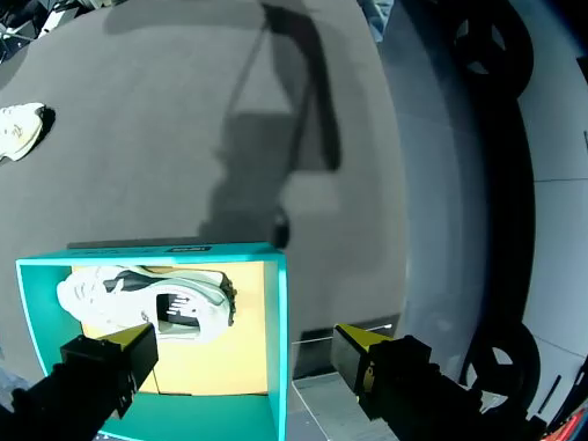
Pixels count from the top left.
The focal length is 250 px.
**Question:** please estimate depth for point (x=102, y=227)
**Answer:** 31.7 cm

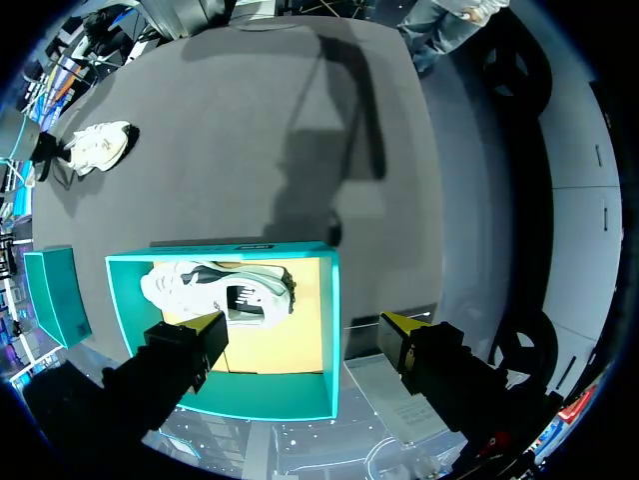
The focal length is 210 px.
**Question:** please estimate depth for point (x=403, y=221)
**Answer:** 39.5 cm

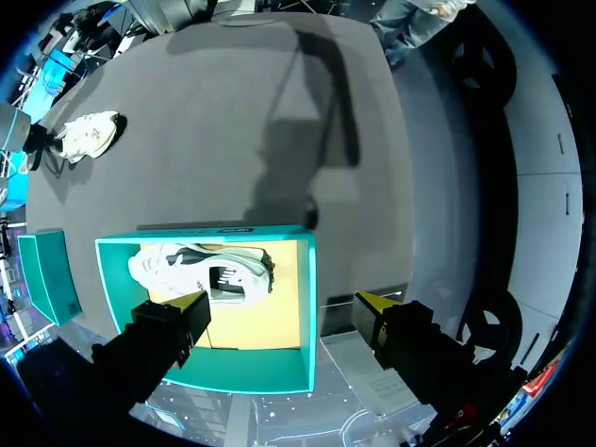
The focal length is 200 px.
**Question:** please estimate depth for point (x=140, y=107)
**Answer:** 31.5 cm

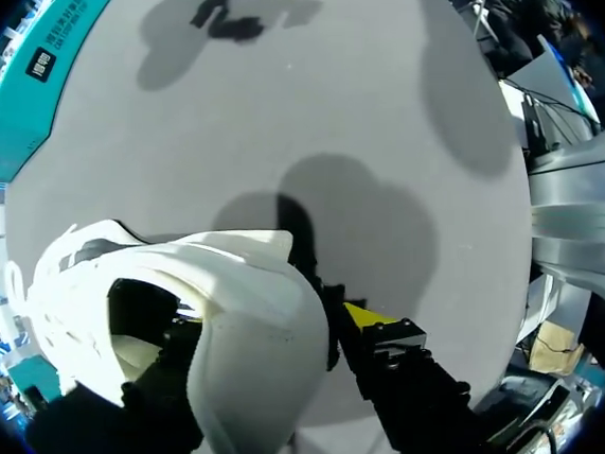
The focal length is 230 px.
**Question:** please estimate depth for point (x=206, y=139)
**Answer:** 14.7 cm

